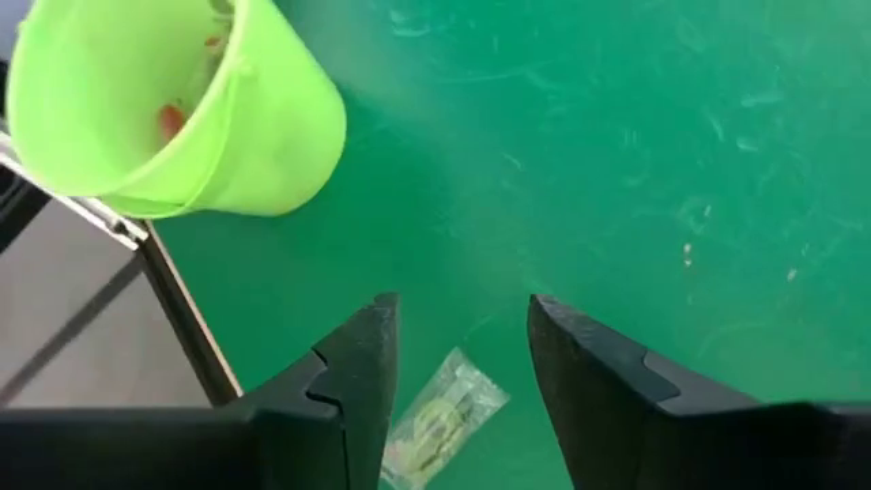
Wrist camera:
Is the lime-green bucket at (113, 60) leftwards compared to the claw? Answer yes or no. yes
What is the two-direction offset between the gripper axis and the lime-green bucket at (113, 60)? left: 19.6 cm, then up: 6.6 cm
